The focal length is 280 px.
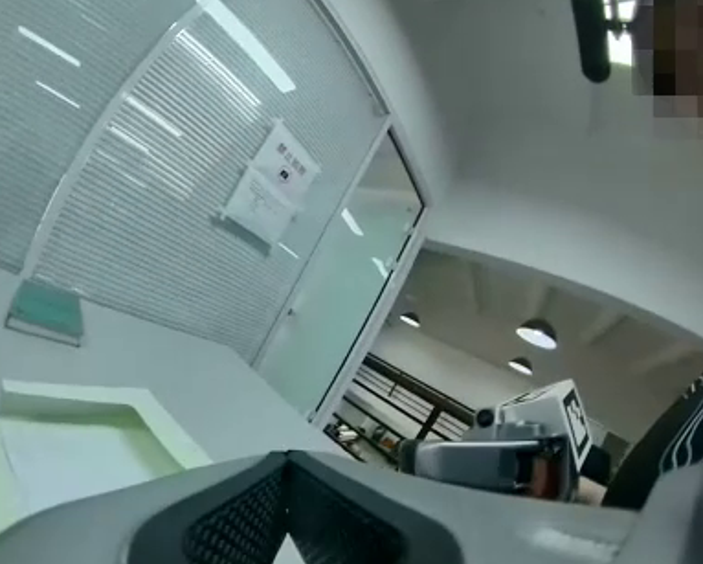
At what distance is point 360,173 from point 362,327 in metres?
1.165

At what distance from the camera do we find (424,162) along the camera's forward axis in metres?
2.183

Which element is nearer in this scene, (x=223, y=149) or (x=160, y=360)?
(x=160, y=360)

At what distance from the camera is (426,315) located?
535.0 cm

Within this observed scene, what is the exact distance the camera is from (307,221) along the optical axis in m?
1.417

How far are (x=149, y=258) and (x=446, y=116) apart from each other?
2533mm

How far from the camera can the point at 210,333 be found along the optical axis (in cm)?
111.6

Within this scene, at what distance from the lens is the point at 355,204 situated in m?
1.760

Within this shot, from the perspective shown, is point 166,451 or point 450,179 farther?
point 450,179

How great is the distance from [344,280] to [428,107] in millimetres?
1514

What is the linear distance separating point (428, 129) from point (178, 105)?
186.8 centimetres

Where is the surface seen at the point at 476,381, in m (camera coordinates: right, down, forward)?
(2.426, 1.812, 5.002)

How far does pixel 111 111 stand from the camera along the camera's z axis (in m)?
0.614

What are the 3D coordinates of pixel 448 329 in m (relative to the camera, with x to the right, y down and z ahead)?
(1.909, 0.894, 5.350)

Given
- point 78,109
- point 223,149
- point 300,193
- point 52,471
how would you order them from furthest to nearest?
point 300,193, point 223,149, point 78,109, point 52,471

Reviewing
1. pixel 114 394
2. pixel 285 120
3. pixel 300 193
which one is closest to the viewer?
pixel 114 394

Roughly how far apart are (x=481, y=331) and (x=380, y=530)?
5680 millimetres

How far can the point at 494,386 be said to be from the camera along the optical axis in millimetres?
4869

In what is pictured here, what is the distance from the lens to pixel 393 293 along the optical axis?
2.324 metres

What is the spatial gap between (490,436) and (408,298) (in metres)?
5.230

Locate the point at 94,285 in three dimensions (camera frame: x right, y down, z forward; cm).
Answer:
(-86.2, -1.3, 69.5)

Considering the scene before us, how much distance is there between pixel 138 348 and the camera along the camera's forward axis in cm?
60.4

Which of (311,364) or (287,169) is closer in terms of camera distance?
(287,169)
